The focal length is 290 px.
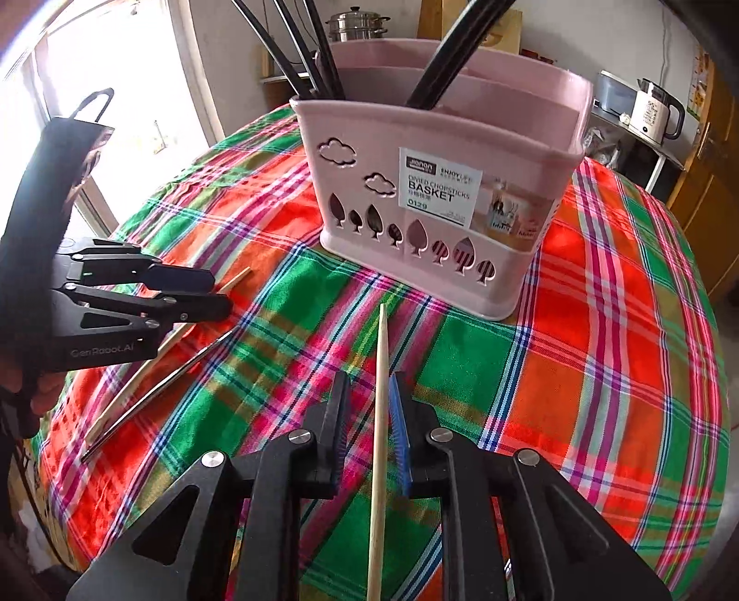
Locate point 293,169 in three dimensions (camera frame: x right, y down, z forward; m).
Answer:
(-0.079, -0.151, 0.273)

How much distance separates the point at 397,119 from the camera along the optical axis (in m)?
0.100

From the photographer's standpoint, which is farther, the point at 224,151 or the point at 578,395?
the point at 224,151

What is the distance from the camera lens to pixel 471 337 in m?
0.155

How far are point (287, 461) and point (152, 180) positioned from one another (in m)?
3.327

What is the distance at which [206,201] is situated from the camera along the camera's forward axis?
257 millimetres

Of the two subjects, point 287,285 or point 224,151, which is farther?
point 224,151

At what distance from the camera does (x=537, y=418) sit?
4.89 inches

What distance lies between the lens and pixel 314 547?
0.328ft

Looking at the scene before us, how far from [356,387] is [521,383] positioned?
0.091m

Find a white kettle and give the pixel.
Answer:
[653,115]

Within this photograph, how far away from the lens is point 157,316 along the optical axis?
0.116m

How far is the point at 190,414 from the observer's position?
138 mm

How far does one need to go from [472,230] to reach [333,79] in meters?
0.124

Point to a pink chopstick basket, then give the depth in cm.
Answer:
[439,208], 12.8 cm

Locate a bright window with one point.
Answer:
(129,93)

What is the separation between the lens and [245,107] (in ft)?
3.319

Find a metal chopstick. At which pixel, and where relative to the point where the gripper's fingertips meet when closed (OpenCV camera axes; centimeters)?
(173,376), offset (-12.7, 0.7, 2.1)

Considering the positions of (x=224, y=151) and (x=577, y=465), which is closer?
(x=577, y=465)

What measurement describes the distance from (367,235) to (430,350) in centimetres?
8.1

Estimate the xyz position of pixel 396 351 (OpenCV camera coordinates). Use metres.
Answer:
(0.016, 0.022, 0.154)
